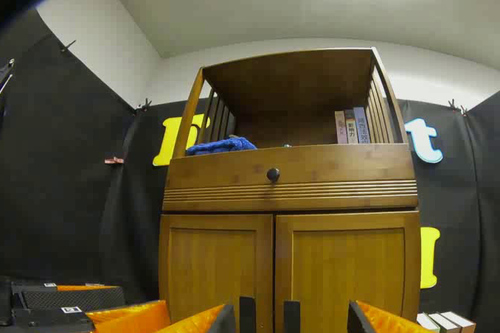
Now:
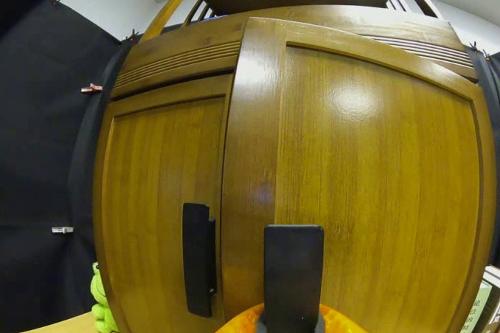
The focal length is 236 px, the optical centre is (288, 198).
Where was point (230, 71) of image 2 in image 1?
[257, 213]
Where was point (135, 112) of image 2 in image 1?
[189, 229]
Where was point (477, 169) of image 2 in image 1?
[406, 270]
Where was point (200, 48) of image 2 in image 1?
[231, 185]
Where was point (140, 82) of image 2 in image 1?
[189, 204]
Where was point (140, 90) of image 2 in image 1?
[189, 211]
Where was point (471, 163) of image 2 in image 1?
[402, 268]
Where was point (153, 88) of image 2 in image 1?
[200, 212]
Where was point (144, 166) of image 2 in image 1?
[203, 268]
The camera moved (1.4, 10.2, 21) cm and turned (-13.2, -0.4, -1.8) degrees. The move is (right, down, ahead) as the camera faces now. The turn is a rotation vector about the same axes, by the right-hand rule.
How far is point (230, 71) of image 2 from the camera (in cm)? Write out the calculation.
Match in image 1: (257, 213)
Lens distortion: too large to triangulate
Depth ≈ 25.2 cm
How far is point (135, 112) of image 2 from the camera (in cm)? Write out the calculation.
Match in image 1: (189, 229)
Lens distortion: too large to triangulate
Depth ≈ 27.6 cm
